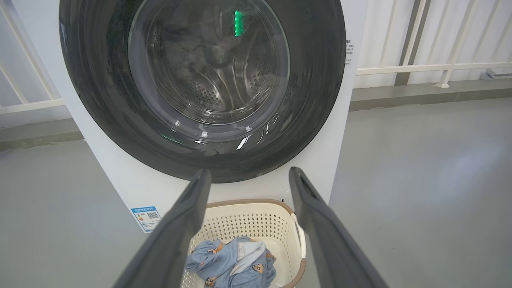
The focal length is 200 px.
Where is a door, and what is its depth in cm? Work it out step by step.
Location: (320, 100)
Endpoints: (76, 91), (338, 91)
Span in pixels = 338 - 76 = 262 px
Real span ≈ 46.7 cm
Depth = focal length * real span / span in pixels = 200 * 46.7 / 262 = 35.6 cm
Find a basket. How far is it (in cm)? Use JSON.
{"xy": [248, 223], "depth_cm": 55.2}
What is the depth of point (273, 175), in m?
0.53
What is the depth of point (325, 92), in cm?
37.3
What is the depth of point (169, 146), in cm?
41.5
